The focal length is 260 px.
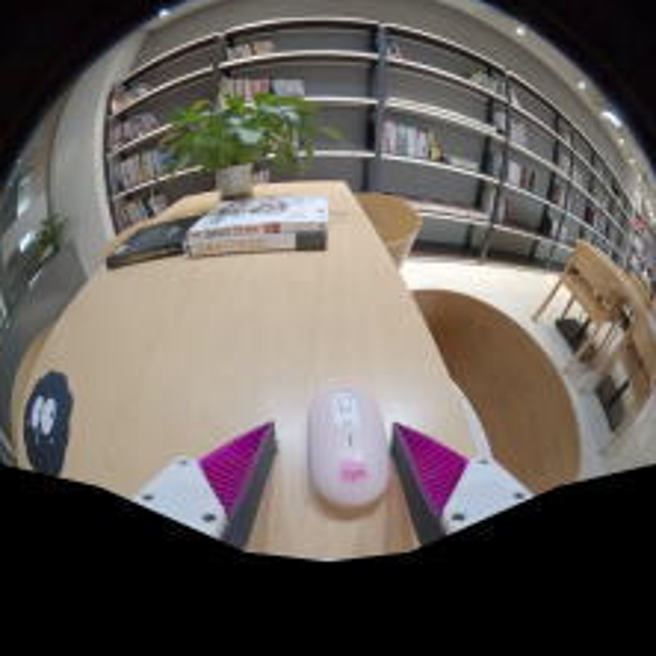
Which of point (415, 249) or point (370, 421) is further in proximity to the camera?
point (415, 249)

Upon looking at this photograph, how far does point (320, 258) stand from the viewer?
423mm

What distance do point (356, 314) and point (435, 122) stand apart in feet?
7.093

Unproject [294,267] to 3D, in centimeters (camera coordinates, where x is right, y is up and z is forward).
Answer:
(-5.4, 9.6, 40.1)

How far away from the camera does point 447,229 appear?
2.152 m

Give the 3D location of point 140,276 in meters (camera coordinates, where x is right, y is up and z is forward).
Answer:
(-0.365, 0.100, 0.397)

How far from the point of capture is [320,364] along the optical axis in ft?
0.851

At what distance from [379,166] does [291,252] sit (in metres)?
1.477

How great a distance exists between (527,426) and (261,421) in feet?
1.180

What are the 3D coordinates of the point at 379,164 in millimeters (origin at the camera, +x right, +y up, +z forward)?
(349, 1107, 1467)

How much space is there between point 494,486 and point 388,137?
2.025 meters

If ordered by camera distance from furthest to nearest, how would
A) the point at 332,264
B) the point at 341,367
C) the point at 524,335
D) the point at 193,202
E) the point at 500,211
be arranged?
the point at 500,211
the point at 193,202
the point at 332,264
the point at 524,335
the point at 341,367

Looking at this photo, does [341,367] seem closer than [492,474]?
No

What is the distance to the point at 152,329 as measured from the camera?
29.0 cm

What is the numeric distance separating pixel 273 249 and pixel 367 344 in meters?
0.265

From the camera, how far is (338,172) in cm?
179.8

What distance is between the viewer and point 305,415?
0.217 metres

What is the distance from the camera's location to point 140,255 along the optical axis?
0.431 metres

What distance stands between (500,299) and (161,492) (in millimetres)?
2137

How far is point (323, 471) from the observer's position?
0.495 feet

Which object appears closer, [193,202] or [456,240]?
[193,202]

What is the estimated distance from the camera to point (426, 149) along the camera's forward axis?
1.510 m

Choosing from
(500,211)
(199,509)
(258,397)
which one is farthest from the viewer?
(500,211)
